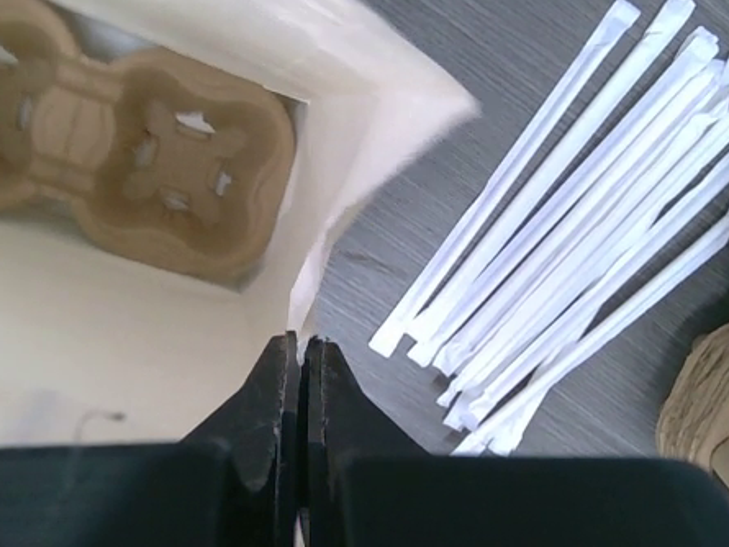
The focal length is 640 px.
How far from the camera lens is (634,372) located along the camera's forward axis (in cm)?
40.4

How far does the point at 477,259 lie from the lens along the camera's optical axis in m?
0.383

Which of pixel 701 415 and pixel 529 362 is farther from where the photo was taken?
pixel 529 362

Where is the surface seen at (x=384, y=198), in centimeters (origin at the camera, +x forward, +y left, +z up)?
(37.7, -1.1, 4.3)

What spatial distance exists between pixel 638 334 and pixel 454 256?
12.3 cm

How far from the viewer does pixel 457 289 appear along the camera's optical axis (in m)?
0.386

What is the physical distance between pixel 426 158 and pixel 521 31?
0.283ft

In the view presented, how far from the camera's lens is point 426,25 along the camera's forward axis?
35.9cm

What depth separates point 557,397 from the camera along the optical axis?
0.405 metres

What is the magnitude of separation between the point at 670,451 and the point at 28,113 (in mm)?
354

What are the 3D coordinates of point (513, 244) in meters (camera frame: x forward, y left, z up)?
(0.382, -0.087, 0.017)

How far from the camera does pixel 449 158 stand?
37.4 cm

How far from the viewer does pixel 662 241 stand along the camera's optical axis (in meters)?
0.384

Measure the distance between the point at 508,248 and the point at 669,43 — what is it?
0.142 metres

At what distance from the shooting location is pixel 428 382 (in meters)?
0.400

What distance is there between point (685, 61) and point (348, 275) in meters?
0.222

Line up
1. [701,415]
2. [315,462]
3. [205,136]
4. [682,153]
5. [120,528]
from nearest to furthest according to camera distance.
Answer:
[120,528] → [315,462] → [205,136] → [701,415] → [682,153]

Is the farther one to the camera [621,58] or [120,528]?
[621,58]

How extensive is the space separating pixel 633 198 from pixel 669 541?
373 mm

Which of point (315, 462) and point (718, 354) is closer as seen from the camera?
point (315, 462)

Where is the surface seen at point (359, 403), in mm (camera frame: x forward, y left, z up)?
(100, 1, -20)

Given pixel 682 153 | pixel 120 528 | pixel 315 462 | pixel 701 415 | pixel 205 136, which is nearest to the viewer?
pixel 120 528

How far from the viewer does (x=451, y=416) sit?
402 mm
